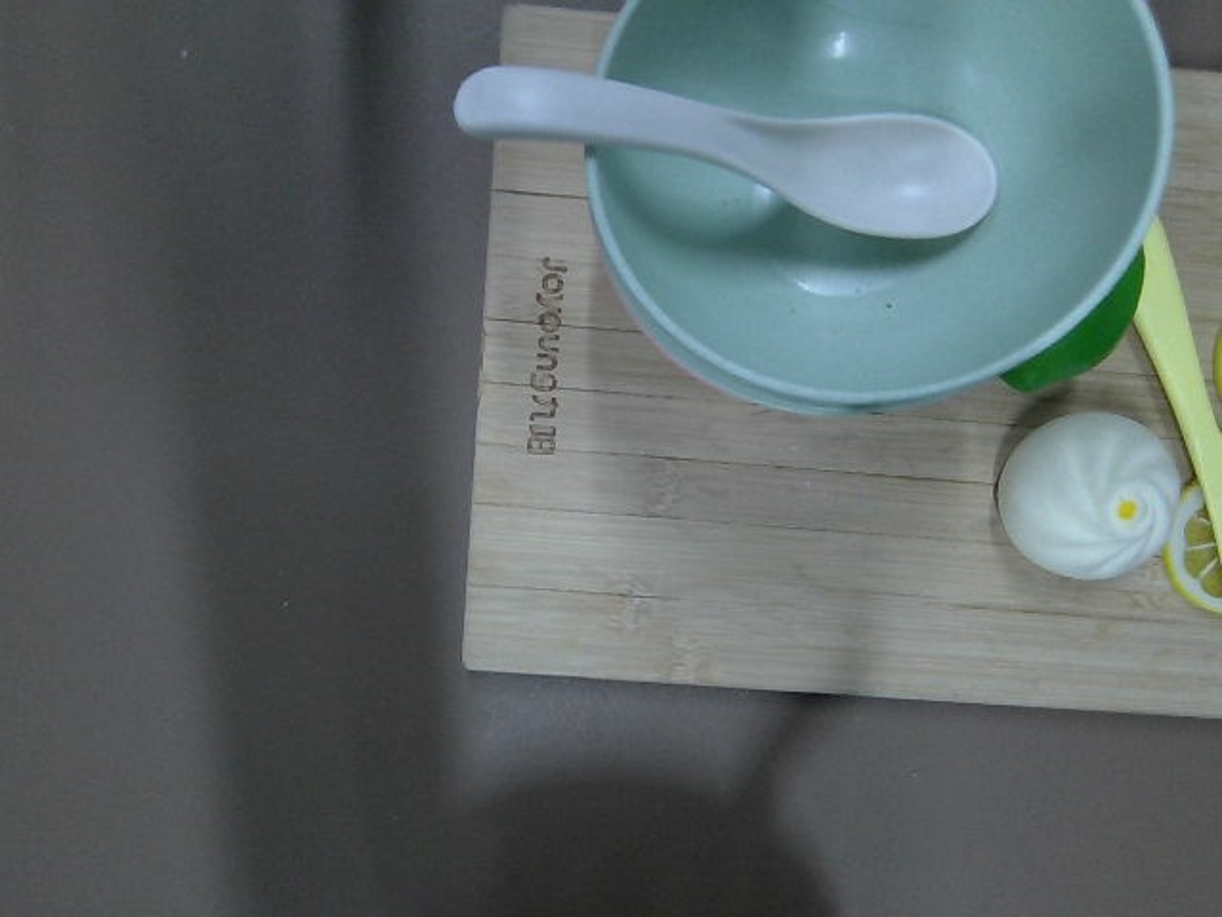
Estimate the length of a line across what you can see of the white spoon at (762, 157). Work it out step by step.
Real size ≈ 15.0 cm
Endpoints: (456, 119), (996, 187)
Size in pixels = √((996 - 456)² + (187 - 119)²) = 544 px
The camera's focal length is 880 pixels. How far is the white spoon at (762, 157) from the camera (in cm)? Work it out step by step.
Distance from the camera = focal length · real size / size in pixels = 880 · 15.0 / 544 = 24.3 cm
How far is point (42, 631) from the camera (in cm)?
33.8
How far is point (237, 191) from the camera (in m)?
0.319
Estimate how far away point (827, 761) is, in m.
0.352
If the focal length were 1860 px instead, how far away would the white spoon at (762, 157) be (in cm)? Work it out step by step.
Distance from the camera = focal length · real size / size in pixels = 1860 · 15.0 / 544 = 51.3 cm
